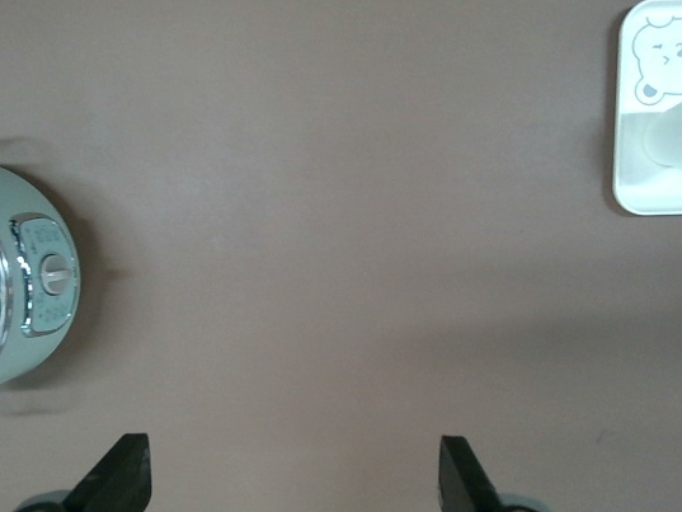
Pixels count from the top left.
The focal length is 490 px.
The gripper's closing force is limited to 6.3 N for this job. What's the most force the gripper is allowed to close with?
6.3 N
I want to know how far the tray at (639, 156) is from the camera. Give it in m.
0.544 m.
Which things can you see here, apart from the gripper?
A pale green appliance and a white tray with a bear drawing
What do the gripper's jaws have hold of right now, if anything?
Nothing
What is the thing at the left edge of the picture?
A pale green rounded appliance with a dial
